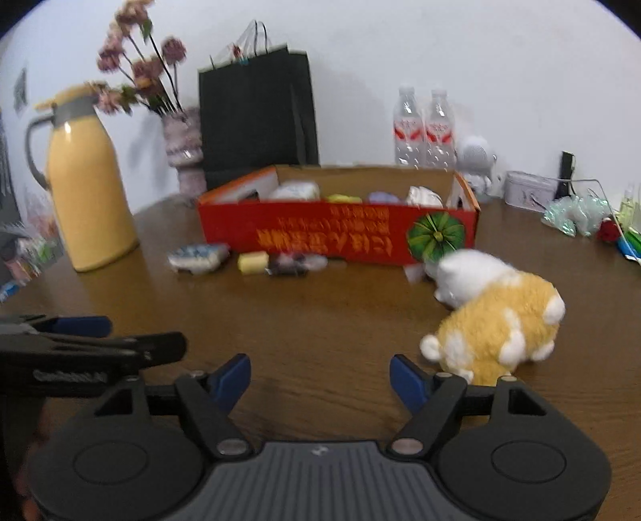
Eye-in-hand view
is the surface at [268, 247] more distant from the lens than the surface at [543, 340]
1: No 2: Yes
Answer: 2: Yes
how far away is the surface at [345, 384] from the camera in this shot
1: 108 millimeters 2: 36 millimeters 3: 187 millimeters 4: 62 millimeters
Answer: 3: 187 millimeters
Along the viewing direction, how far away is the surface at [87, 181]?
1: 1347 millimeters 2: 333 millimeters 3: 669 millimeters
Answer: 2: 333 millimeters
